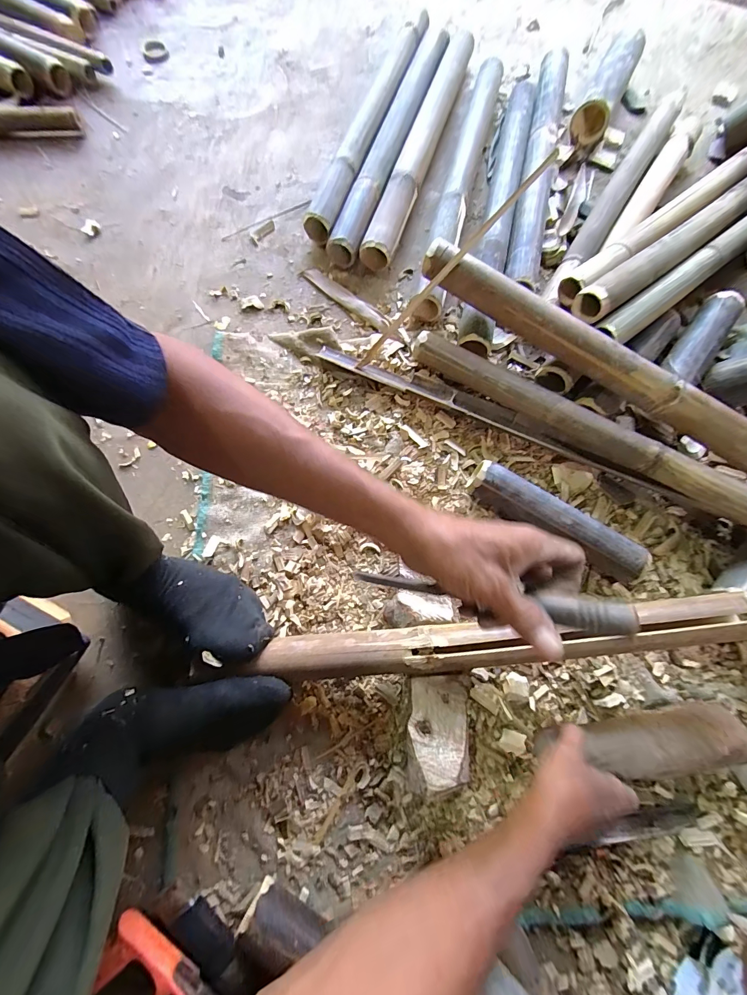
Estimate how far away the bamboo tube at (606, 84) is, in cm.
76.9
